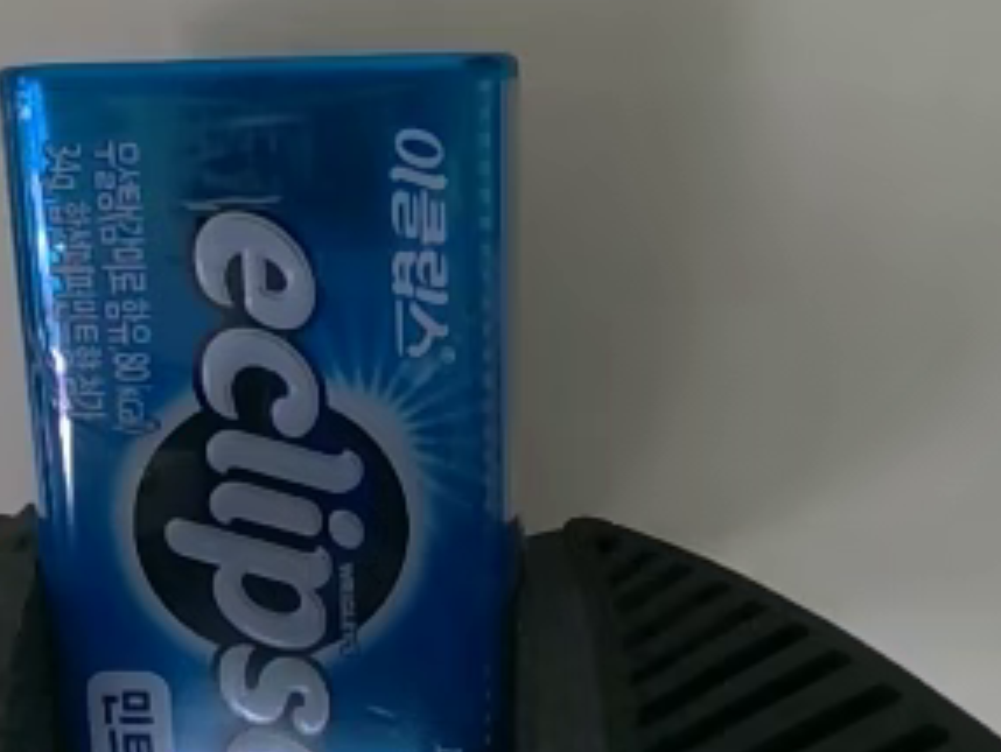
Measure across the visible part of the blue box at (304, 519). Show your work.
True size: about 3.5 cm
Edge pixels: (42, 527), (504, 513)
Apparent size = sqrt((504 - 42)^2 + (527 - 513)^2) = 462 px
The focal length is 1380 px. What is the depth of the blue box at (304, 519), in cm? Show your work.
Distance = focal length * true size / apparent size = 1380 * 3.5 / 462 = 10.5 cm
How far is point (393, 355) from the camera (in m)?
0.10
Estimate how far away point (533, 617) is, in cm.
10.3
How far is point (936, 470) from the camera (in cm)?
13.7
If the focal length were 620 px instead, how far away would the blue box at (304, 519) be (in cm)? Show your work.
Distance = focal length * true size / apparent size = 620 * 3.5 / 462 = 4.7 cm
